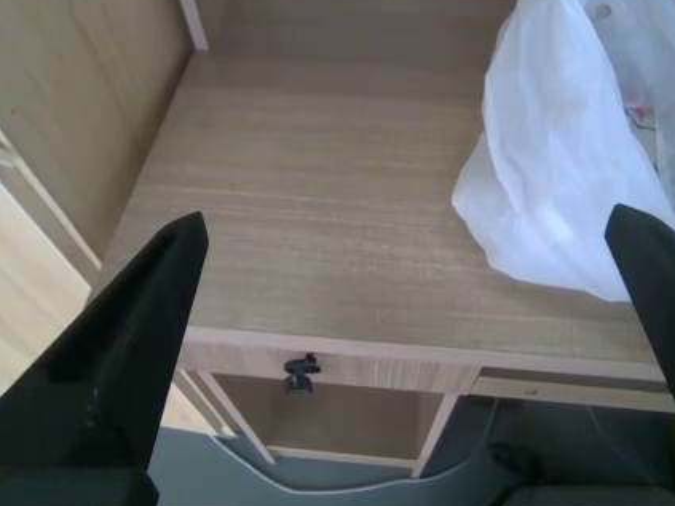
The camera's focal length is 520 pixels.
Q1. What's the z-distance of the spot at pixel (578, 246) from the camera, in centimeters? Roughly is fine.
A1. 35

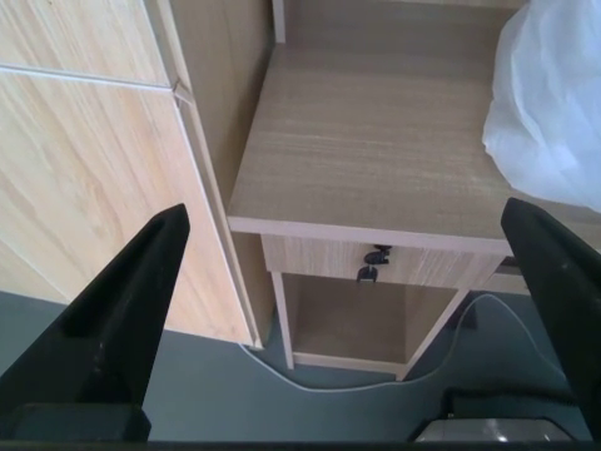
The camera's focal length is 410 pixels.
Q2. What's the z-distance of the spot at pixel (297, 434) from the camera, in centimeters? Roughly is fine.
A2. 94

